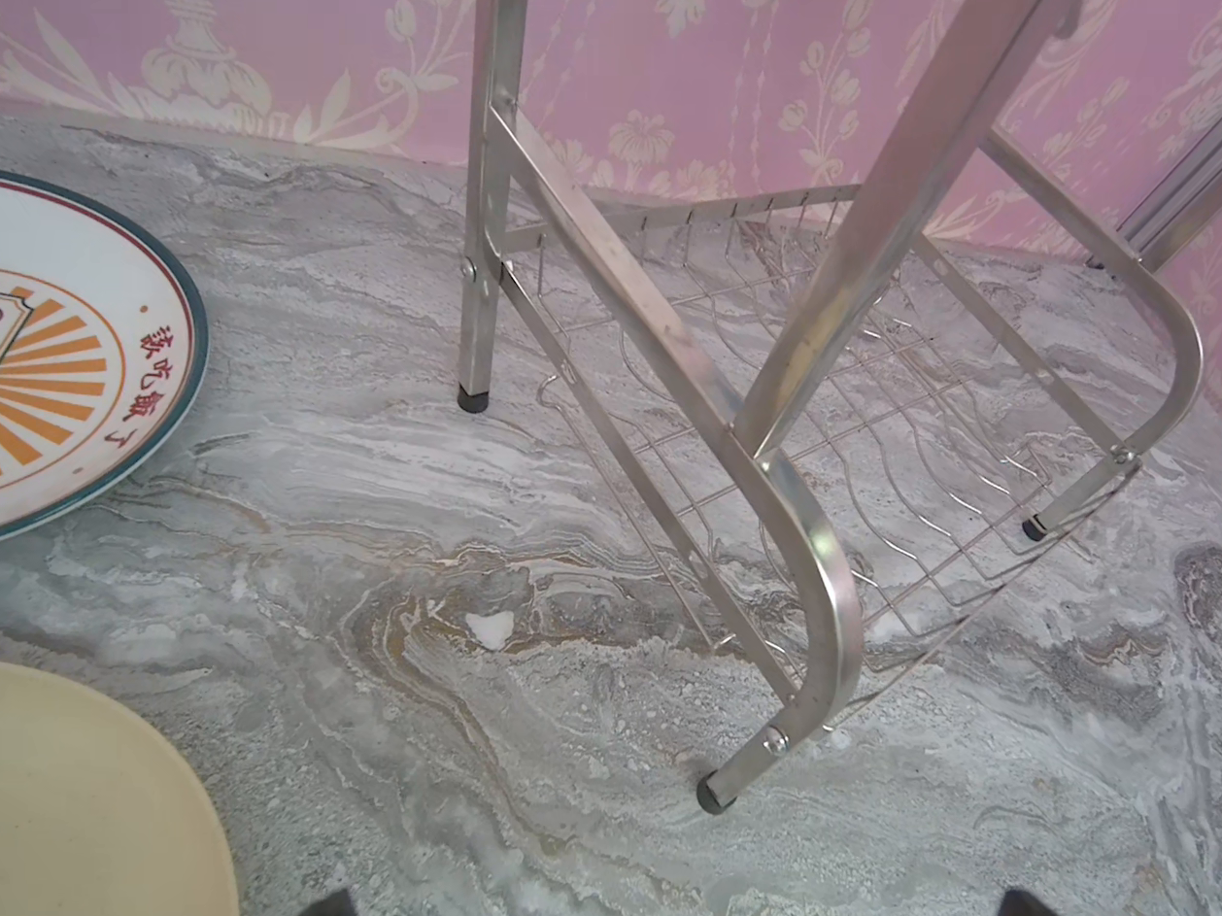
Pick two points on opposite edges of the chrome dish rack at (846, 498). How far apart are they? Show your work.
Physical size ≈ 40.2 cm
Edge pixels: (458, 397), (1194, 397)
Apparent size = 1194 − 458 = 736 px
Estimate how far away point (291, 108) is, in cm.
42.1
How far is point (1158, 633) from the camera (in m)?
0.452
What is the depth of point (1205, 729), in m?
0.420
